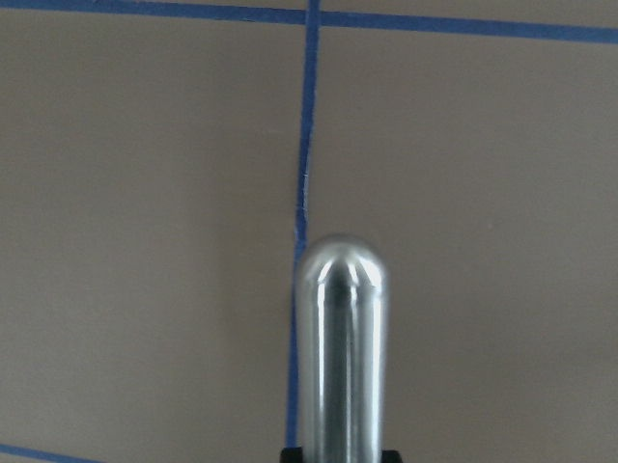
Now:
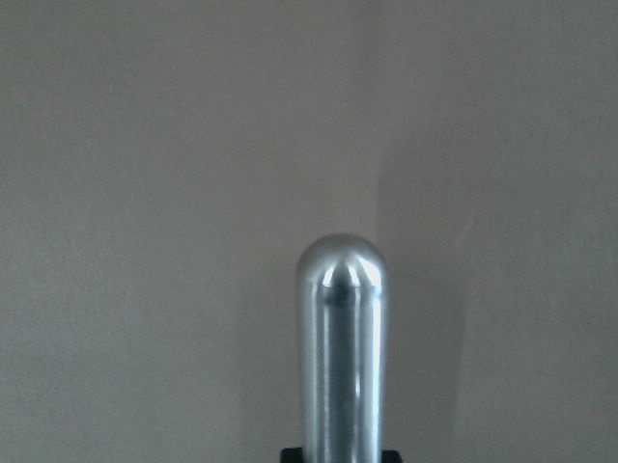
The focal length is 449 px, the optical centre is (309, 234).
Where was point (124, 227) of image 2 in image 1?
[50, 136]
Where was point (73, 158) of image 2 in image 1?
[35, 104]
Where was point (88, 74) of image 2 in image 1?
[46, 70]
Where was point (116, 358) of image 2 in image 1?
[37, 205]
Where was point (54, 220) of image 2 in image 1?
[22, 130]
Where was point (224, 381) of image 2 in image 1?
[84, 223]
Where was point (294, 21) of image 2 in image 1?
[122, 58]
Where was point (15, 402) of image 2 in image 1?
out of view
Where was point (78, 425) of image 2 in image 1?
[12, 245]
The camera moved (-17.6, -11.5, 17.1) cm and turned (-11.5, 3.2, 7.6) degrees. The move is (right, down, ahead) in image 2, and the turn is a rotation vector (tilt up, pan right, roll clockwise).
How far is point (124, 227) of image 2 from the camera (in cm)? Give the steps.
Match in image 1: (50, 136)
Lens distortion: small
Corrected for the turn = (50, 136) rotated by (11.5, -3.2, -7.6) degrees = (-20, 72)
Parallax in y = 72 - 227 = -155 px
Pixels from centre = 72 - 234 = -162 px
Depth = (focal length × move down - pixels from centre × move ahead) / parallax = (449 × (-11.5) - (-162) × 17.1) / (-155) = (-5163.5 - (-2770.2)) / (-155) = -2393.3 / (-155) = 15.4 cm
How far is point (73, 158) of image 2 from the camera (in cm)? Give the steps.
Match in image 1: (35, 104)
Lens distortion: small
Corrected for the turn = (35, 104) rotated by (11.5, -3.2, -7.6) degrees = (-47, 37)
Parallax in y = 37 - 158 = -121 px
Pixels from centre = 37 - 234 = -197 px
Depth = (focal length × move down - pixels from centre × move ahead) / parallax = (449 × (-11.5) - (-197) × 17.1) / (-121) = (-5163.5 - (-3368.7)) / (-121) = -1794.8 / (-121) = 14.8 cm
